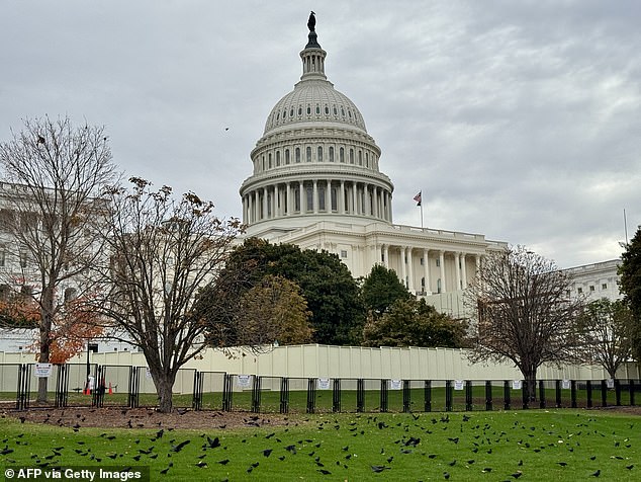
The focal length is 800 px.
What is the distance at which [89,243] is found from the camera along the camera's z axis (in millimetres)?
37969

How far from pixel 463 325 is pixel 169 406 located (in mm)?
41364

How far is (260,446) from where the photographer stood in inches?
722

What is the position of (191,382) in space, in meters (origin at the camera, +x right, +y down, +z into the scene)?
(-7.51, 8.22, 46.78)

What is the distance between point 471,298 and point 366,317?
400 inches

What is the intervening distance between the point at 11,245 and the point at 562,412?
115 feet

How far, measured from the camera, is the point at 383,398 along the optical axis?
32.7m

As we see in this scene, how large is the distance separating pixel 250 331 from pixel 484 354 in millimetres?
23793

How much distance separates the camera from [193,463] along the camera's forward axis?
15.1 m

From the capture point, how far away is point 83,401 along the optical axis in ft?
115

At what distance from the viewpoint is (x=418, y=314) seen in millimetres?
66125

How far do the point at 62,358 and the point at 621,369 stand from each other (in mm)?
48619

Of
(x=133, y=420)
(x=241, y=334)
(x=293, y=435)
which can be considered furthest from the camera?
(x=241, y=334)

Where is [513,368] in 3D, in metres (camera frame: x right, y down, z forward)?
(14.80, 9.75, 61.69)

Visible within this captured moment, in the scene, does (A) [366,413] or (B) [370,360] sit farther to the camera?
(B) [370,360]

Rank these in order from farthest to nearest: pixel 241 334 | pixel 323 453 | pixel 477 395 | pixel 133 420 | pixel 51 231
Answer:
pixel 477 395, pixel 51 231, pixel 241 334, pixel 133 420, pixel 323 453

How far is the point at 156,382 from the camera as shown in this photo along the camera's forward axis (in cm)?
3022

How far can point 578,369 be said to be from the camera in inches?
2717

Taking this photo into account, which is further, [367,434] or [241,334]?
[241,334]

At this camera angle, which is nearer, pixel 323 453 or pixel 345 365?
pixel 323 453

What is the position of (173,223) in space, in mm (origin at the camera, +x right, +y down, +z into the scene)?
(-6023, -724, 32875)

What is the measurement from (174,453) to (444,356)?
140 ft

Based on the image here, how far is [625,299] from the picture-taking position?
4569 centimetres
